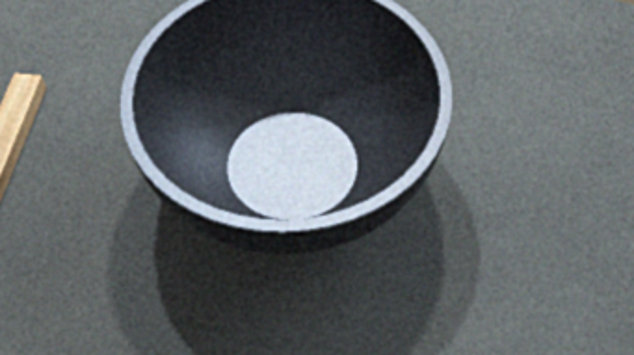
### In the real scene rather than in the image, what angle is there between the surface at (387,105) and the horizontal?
49 deg

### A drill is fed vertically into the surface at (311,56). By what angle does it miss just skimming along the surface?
38 deg

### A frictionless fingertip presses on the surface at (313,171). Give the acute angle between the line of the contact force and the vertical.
0 deg

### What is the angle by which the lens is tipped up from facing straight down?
33 deg

